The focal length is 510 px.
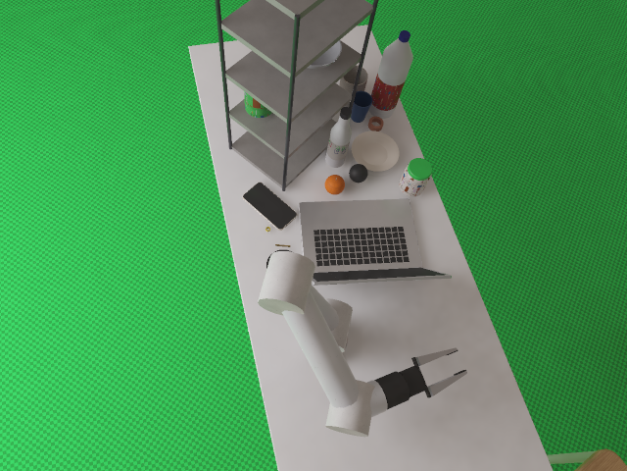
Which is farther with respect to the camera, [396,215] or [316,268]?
[396,215]

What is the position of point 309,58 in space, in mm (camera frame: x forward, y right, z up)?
(1109, -10, 385)

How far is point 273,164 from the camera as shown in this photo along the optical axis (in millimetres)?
1534

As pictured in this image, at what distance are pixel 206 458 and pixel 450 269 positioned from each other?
104.2 cm

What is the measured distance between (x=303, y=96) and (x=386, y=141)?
438 mm

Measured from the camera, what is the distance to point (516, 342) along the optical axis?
6.601ft

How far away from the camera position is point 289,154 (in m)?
1.368

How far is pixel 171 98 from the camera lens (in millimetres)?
2367

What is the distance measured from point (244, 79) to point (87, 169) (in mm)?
1203

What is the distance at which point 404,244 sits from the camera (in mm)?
1460

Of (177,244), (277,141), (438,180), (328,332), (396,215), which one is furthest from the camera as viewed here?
(438,180)

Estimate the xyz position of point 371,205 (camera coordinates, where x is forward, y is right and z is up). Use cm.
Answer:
(150.7, 17.3, 8.8)

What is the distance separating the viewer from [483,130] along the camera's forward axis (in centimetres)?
246.0

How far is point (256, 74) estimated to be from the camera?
1.277 metres

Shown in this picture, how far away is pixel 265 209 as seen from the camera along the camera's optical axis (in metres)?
1.472

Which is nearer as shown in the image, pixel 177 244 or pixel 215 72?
pixel 215 72

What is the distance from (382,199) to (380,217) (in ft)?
0.199
